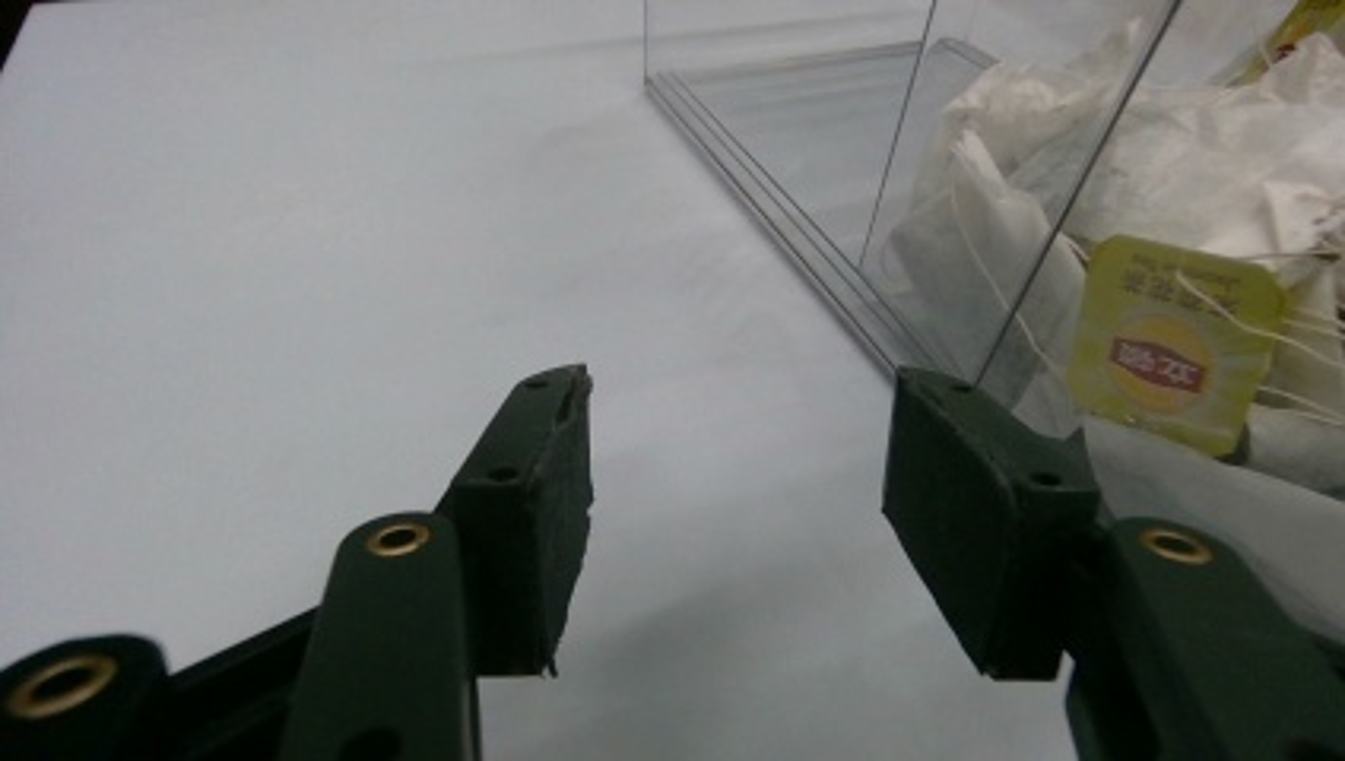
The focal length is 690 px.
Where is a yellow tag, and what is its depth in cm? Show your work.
Location: (1168, 340)
Opposite edges: (1158, 431), (1198, 251)
Size in pixels = √((1198 − 1158)² + (431 − 251)²) = 184 px
Real size ≈ 2.9 cm
Distance = focal length × real size ÷ size in pixels = 690 × 2.9 ÷ 184 = 10.9 cm
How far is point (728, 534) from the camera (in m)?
0.136
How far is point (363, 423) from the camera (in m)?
0.151
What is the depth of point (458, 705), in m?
0.047
